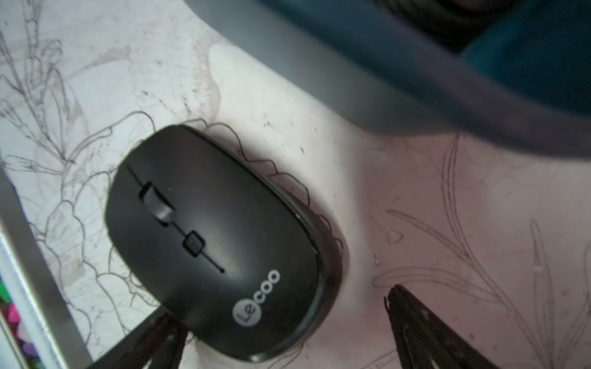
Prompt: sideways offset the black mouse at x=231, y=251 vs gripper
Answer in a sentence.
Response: The side offset from the fingertips to the black mouse at x=231, y=251 works out to 2.0 centimeters to the left.

